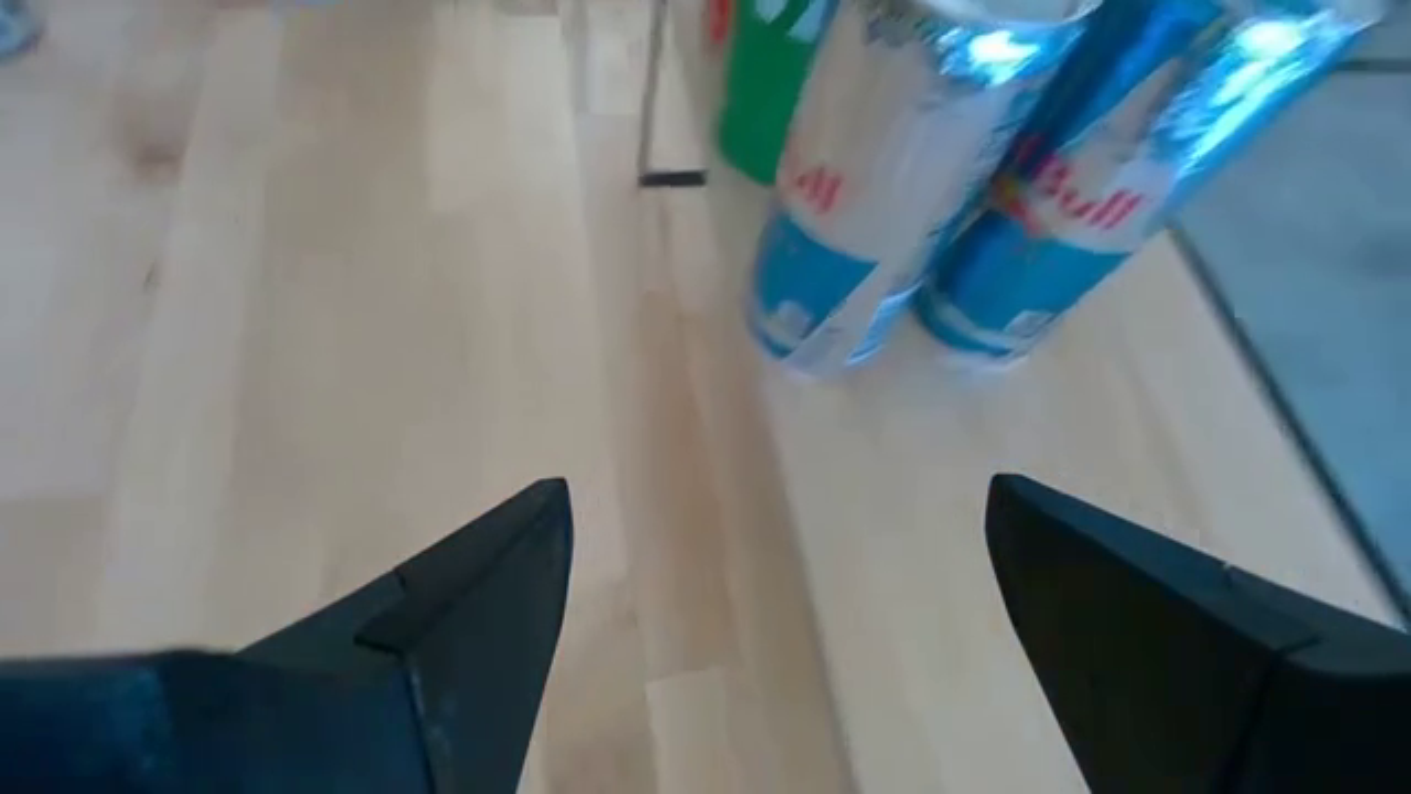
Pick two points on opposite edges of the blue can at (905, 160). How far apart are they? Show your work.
Real size ≈ 5.0 cm
Endpoints: (803, 97), (973, 203)
Apparent size = √((973 − 803)² + (203 − 97)²) = 200 px
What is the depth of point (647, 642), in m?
0.336
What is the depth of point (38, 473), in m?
0.331
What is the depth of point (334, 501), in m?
0.344
